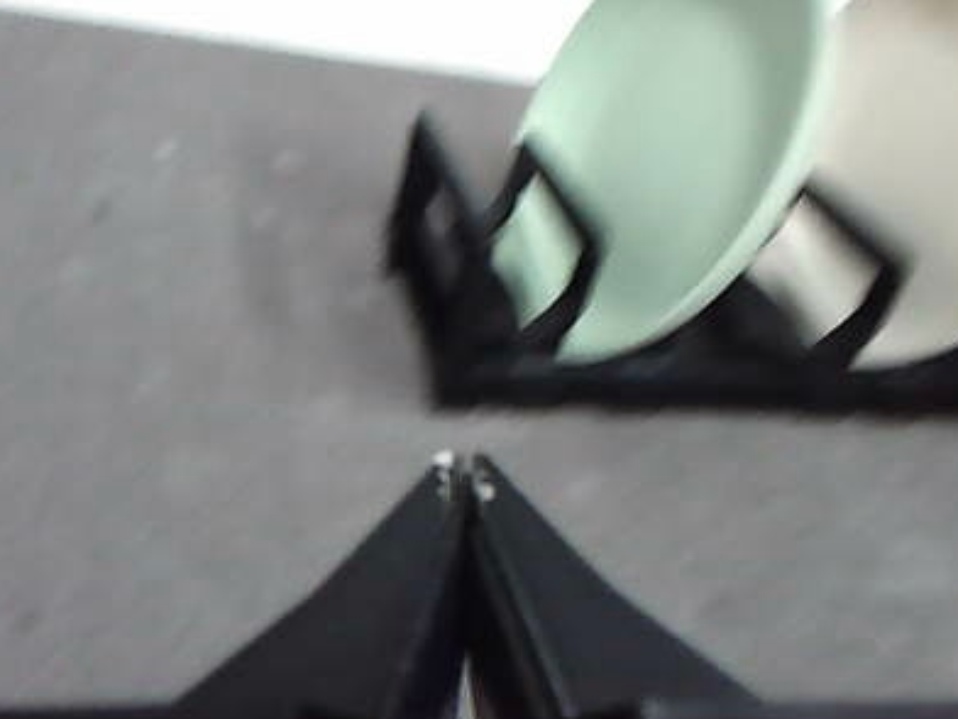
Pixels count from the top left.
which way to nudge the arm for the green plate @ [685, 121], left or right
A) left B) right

B

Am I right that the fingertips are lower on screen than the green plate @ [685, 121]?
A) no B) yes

B

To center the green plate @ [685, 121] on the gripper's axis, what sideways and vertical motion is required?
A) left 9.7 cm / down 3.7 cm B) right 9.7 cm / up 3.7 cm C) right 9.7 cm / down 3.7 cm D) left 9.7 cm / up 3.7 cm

C

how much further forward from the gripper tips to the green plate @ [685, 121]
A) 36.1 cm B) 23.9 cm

A

